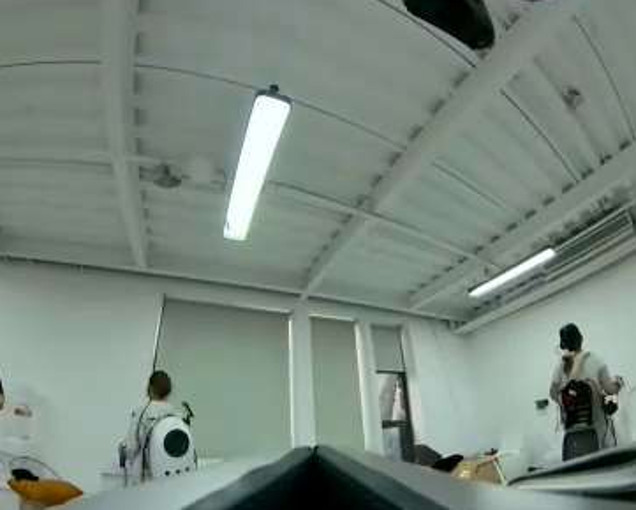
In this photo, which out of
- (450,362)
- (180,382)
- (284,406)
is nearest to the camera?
(180,382)

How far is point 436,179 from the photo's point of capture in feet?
6.88

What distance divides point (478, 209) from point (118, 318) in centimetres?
373.0

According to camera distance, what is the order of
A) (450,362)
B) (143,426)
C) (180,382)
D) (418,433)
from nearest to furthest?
(143,426), (180,382), (418,433), (450,362)

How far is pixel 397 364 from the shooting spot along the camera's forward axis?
3.46 m

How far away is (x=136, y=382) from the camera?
6.707 ft

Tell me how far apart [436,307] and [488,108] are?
2.98 metres

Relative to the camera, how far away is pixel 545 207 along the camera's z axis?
7.399ft

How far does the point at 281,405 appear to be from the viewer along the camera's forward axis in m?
2.57

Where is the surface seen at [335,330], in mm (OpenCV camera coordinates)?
(235, 979, 3351)

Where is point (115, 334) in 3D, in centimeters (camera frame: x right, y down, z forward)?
(-207.1, 71.2, 220.7)

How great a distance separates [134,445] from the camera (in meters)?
1.22

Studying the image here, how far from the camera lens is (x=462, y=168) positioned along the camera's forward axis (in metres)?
1.99

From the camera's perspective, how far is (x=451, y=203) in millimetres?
2315

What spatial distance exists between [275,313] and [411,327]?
205.8 cm

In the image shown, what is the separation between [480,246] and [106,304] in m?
4.15

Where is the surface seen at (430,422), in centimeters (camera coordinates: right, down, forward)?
(158.0, 219.8, 297.3)

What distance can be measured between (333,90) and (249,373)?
2.65 meters

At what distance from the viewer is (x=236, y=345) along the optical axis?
2761mm

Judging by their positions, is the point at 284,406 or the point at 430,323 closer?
the point at 284,406

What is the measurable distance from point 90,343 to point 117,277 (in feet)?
2.57

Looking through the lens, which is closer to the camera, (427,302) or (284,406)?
(284,406)

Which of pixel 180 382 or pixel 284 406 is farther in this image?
pixel 284 406
